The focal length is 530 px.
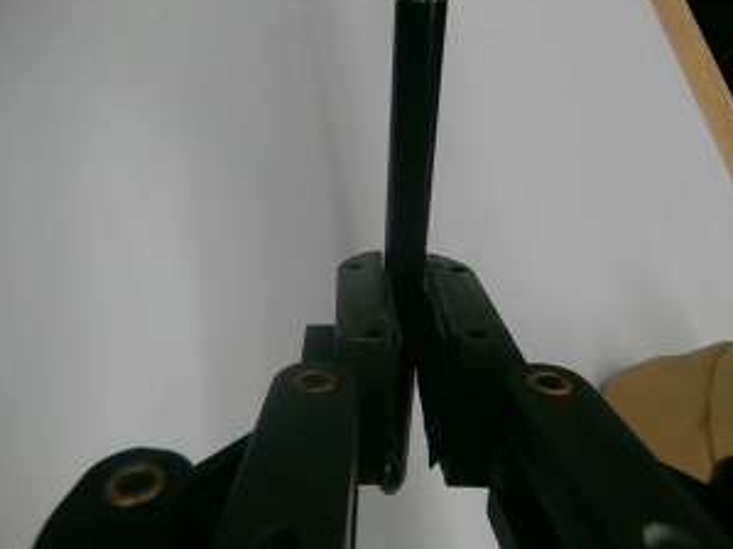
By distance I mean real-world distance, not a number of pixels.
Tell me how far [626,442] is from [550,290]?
0.693 ft

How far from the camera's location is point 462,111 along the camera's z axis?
0.28 meters

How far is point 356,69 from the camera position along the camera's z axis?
26.1 centimetres

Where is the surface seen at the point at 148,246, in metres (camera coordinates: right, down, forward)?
(-0.078, -0.010, 0.190)

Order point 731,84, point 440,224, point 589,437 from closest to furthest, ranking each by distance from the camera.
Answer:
point 589,437 → point 440,224 → point 731,84

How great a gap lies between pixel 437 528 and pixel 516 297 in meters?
0.11

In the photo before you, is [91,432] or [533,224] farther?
[533,224]

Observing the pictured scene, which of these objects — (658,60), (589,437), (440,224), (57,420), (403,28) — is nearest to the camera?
(589,437)

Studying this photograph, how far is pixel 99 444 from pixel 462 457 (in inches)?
5.10

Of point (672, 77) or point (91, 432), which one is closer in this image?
point (91, 432)

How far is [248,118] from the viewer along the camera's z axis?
225mm

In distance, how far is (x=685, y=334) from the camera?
29.3 cm

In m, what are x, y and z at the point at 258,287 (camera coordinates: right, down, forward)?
(-0.041, 0.005, 0.202)

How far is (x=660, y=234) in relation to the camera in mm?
316

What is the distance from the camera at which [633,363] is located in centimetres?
27.0

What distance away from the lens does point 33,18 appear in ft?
0.66

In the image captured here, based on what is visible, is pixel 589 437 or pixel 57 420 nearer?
pixel 589 437

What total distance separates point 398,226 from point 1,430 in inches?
5.43

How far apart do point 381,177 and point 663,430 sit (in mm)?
154

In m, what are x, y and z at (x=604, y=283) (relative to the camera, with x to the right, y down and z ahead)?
(0.124, 0.004, 0.281)

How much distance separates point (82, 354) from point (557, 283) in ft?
0.69

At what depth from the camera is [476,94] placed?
291 millimetres

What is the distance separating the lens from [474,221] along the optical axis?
25.8cm
